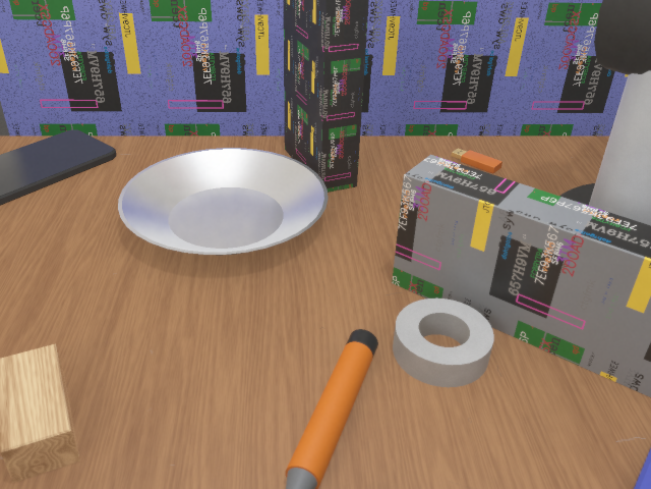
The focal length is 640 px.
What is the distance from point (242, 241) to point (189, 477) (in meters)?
0.21

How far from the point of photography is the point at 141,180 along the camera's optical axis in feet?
1.77

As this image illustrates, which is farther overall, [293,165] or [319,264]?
[293,165]

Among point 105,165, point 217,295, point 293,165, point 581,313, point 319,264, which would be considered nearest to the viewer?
point 581,313

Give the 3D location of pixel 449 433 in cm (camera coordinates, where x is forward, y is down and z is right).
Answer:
(36.1, 10.6, 6.9)

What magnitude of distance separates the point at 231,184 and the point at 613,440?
362 mm

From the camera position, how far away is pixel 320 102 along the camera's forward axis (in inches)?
20.82

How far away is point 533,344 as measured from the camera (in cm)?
42.0

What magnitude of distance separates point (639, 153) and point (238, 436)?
0.32m

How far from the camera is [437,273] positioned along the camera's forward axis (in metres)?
0.44

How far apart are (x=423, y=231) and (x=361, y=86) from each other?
16.1 cm

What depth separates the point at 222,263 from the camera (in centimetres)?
48.6

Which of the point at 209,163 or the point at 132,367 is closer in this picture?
the point at 132,367

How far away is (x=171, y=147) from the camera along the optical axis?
64.1 cm

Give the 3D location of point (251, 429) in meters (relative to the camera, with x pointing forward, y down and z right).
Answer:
(0.360, 0.103, -0.041)

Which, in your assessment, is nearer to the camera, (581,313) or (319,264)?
(581,313)

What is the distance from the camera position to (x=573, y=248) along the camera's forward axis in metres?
0.37

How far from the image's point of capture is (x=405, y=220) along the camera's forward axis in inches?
17.16

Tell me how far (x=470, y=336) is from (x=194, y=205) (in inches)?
10.37

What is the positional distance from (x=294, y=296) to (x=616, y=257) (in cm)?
21.0

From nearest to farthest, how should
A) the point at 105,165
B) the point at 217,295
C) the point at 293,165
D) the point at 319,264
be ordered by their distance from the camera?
the point at 217,295 → the point at 319,264 → the point at 293,165 → the point at 105,165

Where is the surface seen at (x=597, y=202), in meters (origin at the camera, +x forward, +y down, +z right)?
(0.475, -0.031, 0.200)

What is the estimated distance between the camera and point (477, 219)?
1.317ft
